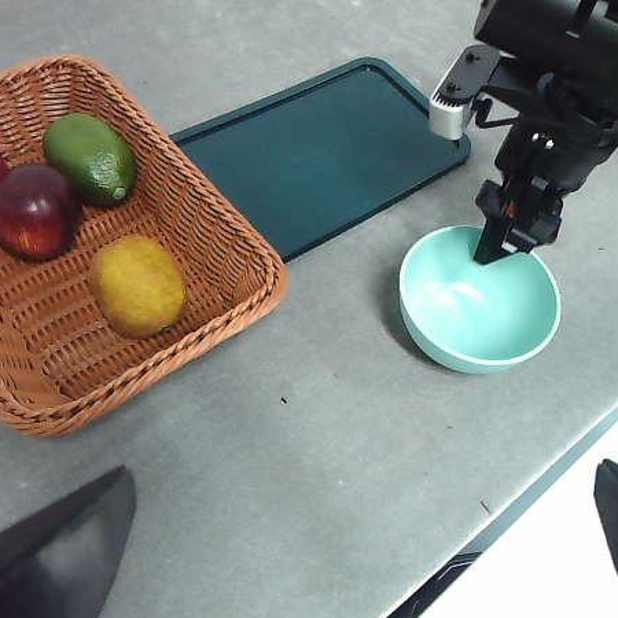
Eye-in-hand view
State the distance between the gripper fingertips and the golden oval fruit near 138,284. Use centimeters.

~33.2 cm

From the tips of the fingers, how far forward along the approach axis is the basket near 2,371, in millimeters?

~233 mm

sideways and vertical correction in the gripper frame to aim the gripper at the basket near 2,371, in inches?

left by 8.5 in; down by 3.2 in

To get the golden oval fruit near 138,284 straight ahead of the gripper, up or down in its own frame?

down

